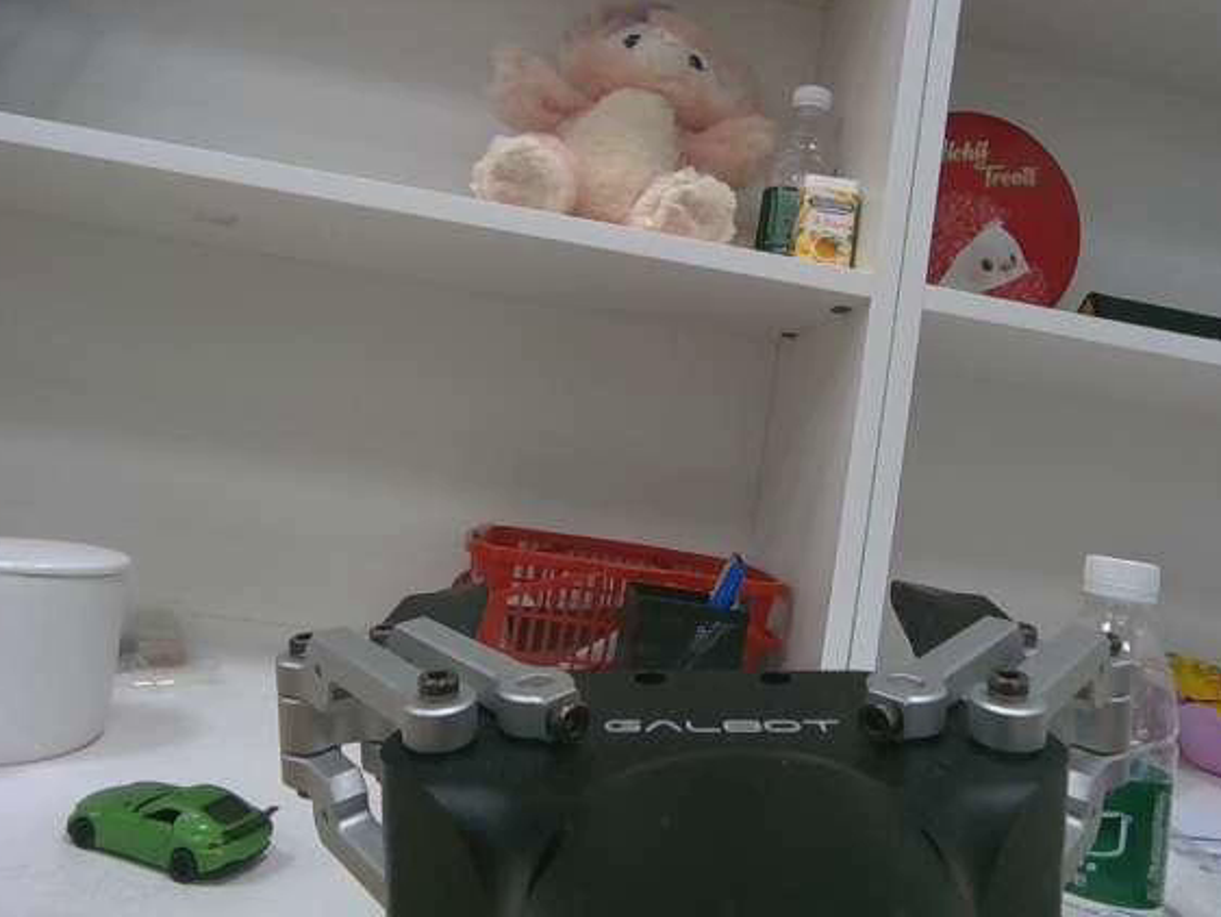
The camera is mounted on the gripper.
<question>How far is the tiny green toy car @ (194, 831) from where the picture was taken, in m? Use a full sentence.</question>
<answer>The tiny green toy car @ (194, 831) appears at a camera distance of 0.334 meters.</answer>
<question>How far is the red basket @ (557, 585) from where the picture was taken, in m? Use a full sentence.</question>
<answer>The red basket @ (557, 585) appears at a camera distance of 0.601 meters.</answer>
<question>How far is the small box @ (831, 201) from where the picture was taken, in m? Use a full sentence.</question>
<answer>The small box @ (831, 201) appears at a camera distance of 0.638 meters.</answer>
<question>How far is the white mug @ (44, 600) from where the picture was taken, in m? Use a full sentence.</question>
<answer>The white mug @ (44, 600) appears at a camera distance of 0.413 meters.</answer>
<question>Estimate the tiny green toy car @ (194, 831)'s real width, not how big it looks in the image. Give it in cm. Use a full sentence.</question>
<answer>To grasp the tiny green toy car @ (194, 831), the gripper must open about 3.4 centimeters.</answer>
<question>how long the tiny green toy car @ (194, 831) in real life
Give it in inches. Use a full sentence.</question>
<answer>The length of the tiny green toy car @ (194, 831) is about 3.2 inches.</answer>
